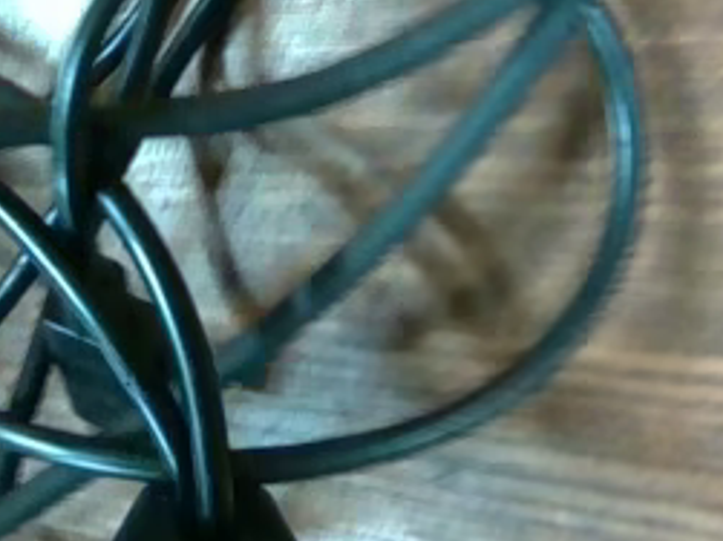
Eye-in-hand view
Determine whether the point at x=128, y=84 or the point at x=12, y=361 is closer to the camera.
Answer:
The point at x=128, y=84
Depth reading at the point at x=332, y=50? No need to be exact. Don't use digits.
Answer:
Eleven centimetres
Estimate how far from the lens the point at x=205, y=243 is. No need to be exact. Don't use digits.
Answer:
Twelve centimetres
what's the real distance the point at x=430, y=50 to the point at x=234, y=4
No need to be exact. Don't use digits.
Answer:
Three centimetres
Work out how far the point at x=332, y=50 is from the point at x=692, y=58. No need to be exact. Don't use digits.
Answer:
Four centimetres
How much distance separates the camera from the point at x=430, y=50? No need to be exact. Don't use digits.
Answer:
Ten centimetres
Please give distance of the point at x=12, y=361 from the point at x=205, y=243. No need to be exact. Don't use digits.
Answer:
Four centimetres
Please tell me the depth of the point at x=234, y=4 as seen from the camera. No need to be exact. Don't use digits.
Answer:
Eleven centimetres
